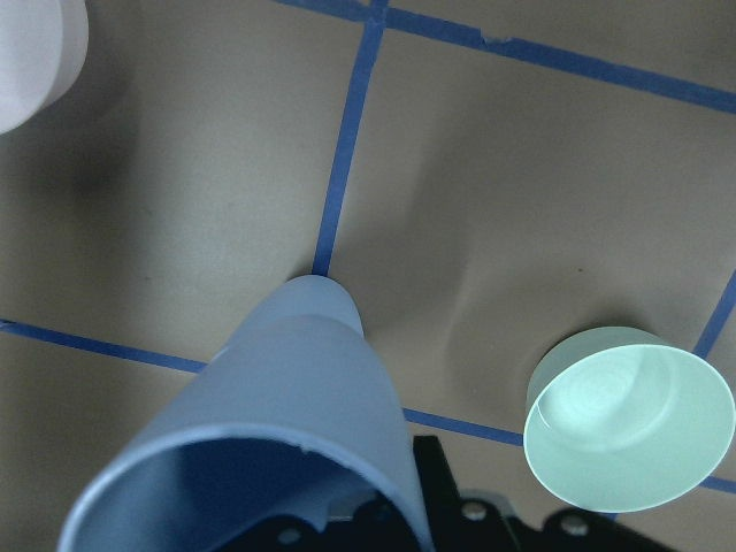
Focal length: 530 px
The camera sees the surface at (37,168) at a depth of 307 millimeters.
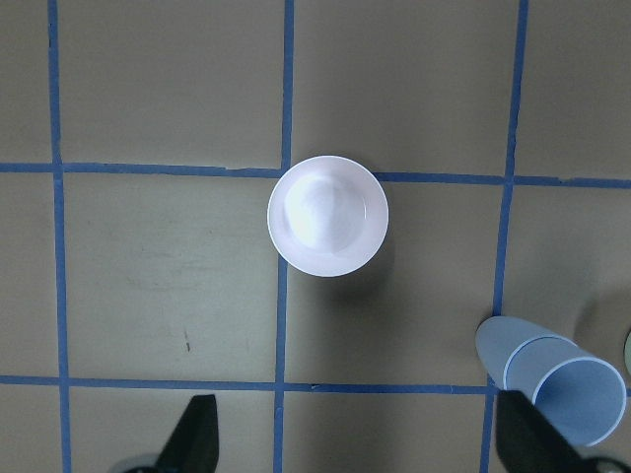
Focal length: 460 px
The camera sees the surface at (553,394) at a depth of 440 millimeters.
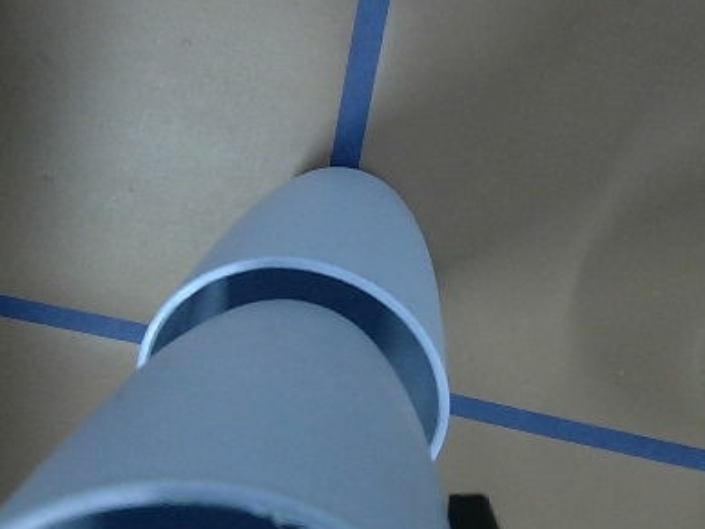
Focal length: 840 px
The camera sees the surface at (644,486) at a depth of 330 millimeters.
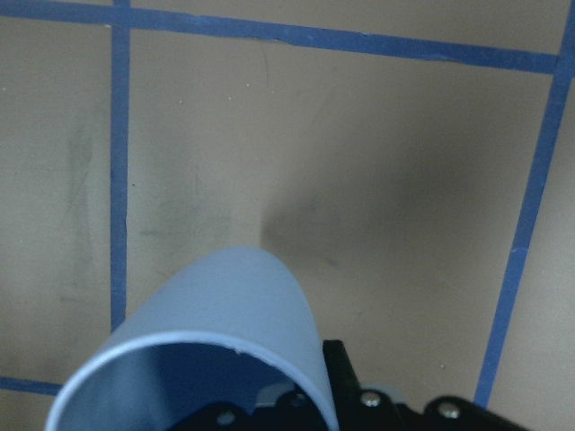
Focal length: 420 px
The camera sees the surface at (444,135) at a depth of 228 millimeters.
